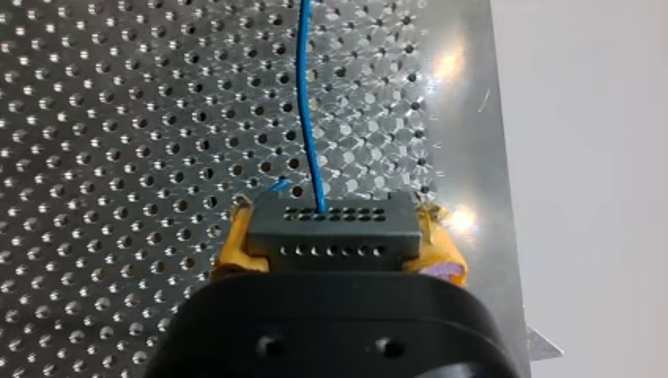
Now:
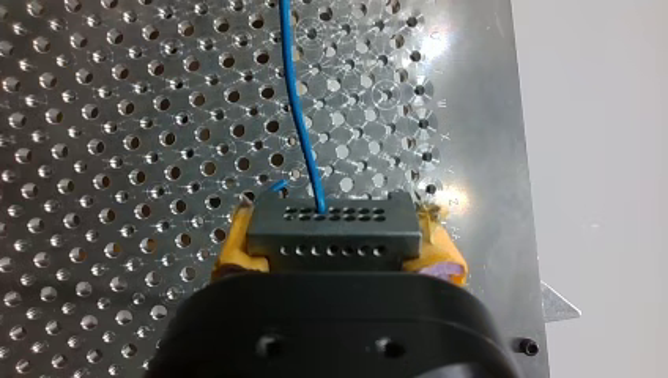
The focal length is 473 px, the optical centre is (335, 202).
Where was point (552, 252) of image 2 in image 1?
[538, 299]
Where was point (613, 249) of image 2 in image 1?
[593, 297]
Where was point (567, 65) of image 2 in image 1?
[549, 138]
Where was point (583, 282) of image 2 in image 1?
[566, 326]
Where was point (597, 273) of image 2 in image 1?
[579, 317]
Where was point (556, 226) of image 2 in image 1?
[542, 276]
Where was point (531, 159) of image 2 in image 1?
[519, 219]
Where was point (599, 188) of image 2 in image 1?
[579, 243]
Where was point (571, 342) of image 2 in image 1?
out of view
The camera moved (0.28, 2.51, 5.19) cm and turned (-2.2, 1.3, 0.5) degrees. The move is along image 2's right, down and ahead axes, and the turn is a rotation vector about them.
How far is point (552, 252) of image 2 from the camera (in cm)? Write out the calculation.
In image 1: (538, 299)
Lens distortion: small
Corrected for the turn = (538, 299) rotated by (2.2, -1.3, -0.5) degrees = (525, 278)
Parallax in x = 525 - 552 = -27 px
Pixels from centre = 525 - 335 = 190 px
Depth = (focal length * move right - pixels from centre * move ahead) / parallax = (473 * 0.28 - 190 * 5.19) / (-27) = (132.44 - 986.1) / (-27) = -853.66 / (-27) = 31.6 cm
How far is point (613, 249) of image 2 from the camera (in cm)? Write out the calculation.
In image 1: (593, 297)
Lens distortion: small
Corrected for the turn = (593, 297) rotated by (2.2, -1.3, -0.5) degrees = (578, 275)
Parallax in x = 578 - 613 = -35 px
Pixels from centre = 578 - 335 = 243 px
Depth = (focal length * move right - pixels from centre * move ahead) / parallax = (473 * 0.28 - 243 * 5.19) / (-35) = (132.44 - 1261.17) / (-35) = -1128.73 / (-35) = 32.2 cm
